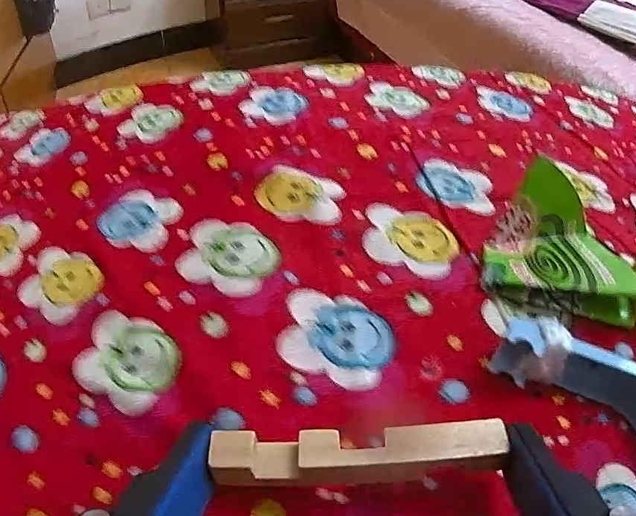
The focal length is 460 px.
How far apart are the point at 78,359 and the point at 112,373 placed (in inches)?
0.65

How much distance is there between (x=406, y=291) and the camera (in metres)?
0.165

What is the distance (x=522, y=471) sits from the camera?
9.0 cm

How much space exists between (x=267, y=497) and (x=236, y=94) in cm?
23.0

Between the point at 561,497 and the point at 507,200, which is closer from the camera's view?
the point at 561,497

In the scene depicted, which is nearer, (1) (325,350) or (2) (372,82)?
(1) (325,350)

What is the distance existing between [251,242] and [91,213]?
0.084 meters

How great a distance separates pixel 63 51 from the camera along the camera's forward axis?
151.2cm

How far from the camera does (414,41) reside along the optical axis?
112.1cm

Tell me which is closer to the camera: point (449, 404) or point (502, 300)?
point (449, 404)

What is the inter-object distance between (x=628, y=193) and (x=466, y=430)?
191mm

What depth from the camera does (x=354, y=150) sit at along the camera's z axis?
0.226 metres

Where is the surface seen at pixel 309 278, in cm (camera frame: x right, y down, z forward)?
(-0.3, 0.7, 16.9)

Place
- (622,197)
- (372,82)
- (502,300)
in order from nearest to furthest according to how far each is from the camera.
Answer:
(502,300)
(622,197)
(372,82)

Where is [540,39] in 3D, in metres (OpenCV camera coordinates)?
(0.424, -0.449, 0.762)

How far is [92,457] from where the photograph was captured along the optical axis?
0.120m

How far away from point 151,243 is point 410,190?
0.380 ft

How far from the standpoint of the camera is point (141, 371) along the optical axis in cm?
14.1

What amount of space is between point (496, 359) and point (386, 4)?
1309 mm

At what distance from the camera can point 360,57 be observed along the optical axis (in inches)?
56.97

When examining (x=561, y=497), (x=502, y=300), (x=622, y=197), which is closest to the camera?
(x=561, y=497)

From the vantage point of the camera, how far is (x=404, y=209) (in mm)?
196

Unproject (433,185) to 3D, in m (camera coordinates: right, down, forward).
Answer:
(0.053, -0.035, 0.208)
